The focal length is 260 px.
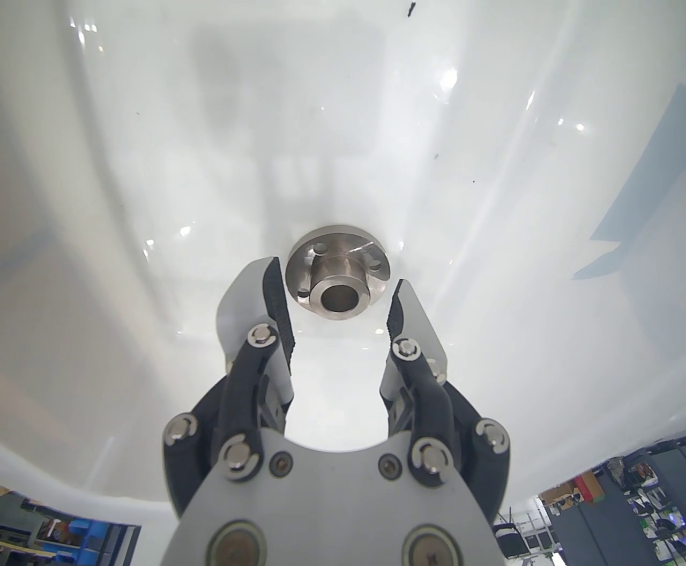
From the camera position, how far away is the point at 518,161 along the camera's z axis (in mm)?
111

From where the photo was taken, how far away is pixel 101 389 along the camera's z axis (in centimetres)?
14.5

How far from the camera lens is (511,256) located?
0.470 feet

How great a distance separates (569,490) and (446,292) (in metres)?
6.21

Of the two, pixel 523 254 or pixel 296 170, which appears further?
pixel 523 254

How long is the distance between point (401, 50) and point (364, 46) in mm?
13

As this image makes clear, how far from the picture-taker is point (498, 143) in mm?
107

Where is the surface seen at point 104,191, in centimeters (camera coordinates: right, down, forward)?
(-10.4, -4.3, 10.9)

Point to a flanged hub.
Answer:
(335, 262)

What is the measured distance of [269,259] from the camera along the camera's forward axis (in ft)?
0.39

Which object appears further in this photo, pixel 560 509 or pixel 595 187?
pixel 560 509

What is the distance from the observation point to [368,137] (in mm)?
103

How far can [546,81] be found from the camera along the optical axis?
9.2 cm

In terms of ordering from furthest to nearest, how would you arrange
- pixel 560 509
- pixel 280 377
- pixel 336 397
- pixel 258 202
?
pixel 560 509 → pixel 336 397 → pixel 258 202 → pixel 280 377

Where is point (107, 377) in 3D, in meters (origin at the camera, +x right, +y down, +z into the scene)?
(-0.140, 0.056, 0.150)

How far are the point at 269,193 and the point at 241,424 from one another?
0.302 ft

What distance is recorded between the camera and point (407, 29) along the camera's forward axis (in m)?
0.08

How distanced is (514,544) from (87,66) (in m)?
5.84
